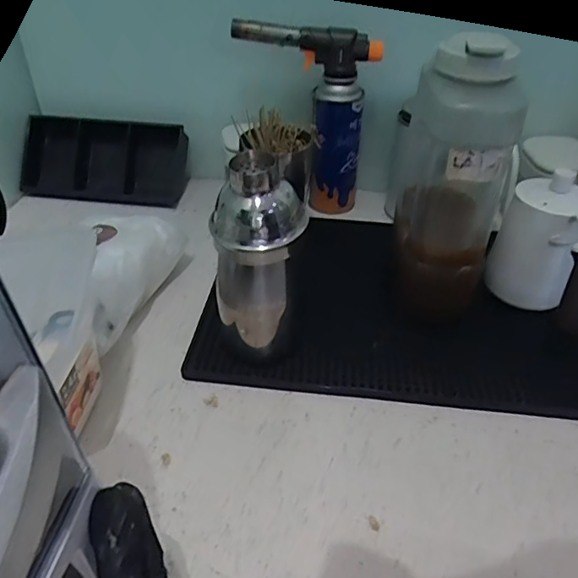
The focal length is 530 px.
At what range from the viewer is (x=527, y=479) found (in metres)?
0.42

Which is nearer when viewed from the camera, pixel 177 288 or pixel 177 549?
pixel 177 549

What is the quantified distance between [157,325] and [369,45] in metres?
0.40

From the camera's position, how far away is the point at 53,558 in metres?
0.23

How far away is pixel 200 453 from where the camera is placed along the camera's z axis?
17.16 inches

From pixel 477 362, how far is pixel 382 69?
1.177ft

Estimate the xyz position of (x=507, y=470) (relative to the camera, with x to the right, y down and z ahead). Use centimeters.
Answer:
(17.8, 14.7, 43.0)

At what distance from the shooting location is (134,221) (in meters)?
0.58

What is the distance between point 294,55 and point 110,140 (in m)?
0.29

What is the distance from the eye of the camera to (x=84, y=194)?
74.1cm

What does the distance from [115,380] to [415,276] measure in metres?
0.30

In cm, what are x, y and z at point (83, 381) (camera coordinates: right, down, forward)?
(-16.5, 7.4, 42.4)

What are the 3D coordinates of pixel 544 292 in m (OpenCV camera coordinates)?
(0.258, 0.004, 0.534)

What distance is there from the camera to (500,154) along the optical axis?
1.400 feet

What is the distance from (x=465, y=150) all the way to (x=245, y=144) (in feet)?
0.81

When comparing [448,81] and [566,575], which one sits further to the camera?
[448,81]

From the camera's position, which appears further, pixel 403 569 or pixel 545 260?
pixel 545 260

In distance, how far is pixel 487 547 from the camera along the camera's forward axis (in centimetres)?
38.2

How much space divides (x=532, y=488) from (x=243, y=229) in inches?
12.16

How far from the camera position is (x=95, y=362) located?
1.494 feet

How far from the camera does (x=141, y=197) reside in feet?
2.42

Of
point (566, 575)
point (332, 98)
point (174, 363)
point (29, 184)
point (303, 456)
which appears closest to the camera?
point (566, 575)

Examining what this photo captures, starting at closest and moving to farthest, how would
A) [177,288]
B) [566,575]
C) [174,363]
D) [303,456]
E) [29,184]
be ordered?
[566,575] < [303,456] < [174,363] < [177,288] < [29,184]
